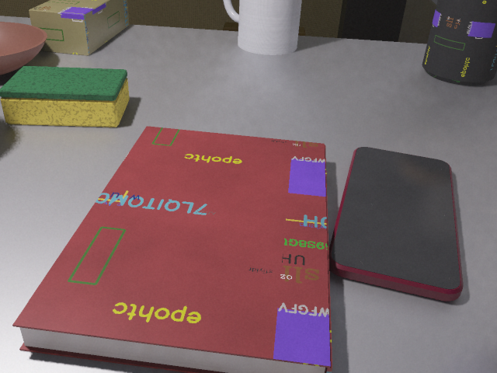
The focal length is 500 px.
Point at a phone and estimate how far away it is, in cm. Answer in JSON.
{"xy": [398, 225], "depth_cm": 30.4}
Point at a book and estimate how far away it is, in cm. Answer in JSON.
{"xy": [196, 261], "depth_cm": 25.5}
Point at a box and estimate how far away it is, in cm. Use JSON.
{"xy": [79, 24], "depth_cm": 54.5}
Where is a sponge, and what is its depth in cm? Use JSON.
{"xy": [65, 96], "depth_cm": 39.8}
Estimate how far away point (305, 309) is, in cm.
23.1
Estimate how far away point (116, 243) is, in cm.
26.4
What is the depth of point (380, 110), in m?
0.474
